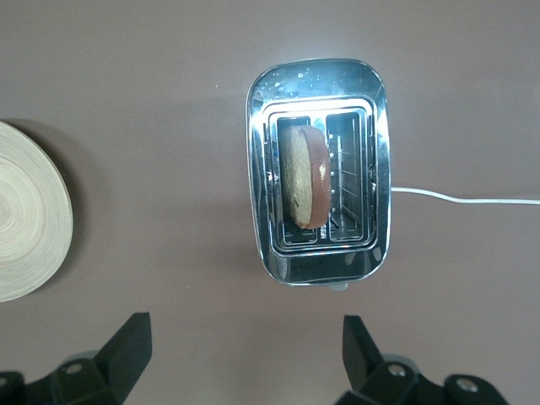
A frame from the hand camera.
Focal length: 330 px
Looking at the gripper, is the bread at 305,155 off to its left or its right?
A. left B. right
B. right
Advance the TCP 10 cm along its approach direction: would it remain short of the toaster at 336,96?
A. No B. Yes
B. Yes
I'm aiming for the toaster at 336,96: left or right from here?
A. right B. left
A. right
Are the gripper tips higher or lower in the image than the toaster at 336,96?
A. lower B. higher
A. lower
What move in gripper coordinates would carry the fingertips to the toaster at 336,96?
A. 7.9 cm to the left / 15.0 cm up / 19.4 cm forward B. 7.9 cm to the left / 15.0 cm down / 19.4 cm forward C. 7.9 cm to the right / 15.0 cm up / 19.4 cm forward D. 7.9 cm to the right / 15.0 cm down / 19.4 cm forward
C. 7.9 cm to the right / 15.0 cm up / 19.4 cm forward
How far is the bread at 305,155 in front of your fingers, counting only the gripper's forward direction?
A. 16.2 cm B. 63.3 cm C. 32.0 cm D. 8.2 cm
A. 16.2 cm
